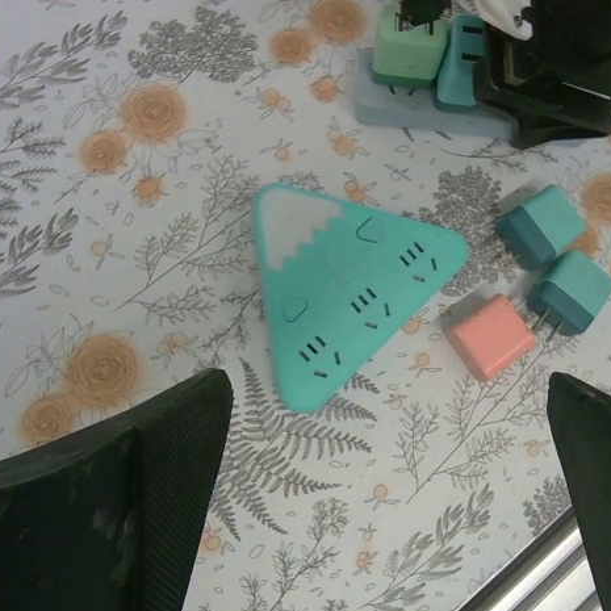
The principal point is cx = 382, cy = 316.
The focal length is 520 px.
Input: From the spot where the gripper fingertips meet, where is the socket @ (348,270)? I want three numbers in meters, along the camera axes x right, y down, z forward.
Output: -0.021, -0.046, 0.158
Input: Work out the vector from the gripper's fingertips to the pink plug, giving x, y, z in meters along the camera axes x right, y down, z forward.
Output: 0.070, -0.007, 0.177
